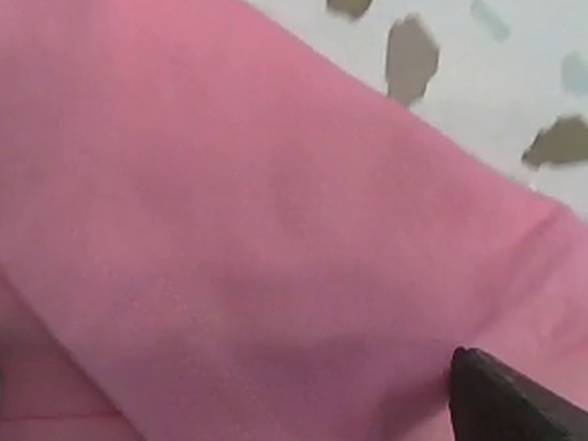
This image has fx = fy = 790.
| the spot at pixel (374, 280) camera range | 6.2 in. |
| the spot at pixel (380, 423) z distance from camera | 6.4 in. |
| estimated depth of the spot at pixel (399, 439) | 6.5 in. |
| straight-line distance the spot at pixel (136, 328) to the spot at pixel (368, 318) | 1.8 in. |
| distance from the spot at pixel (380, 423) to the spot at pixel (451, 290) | 1.2 in. |
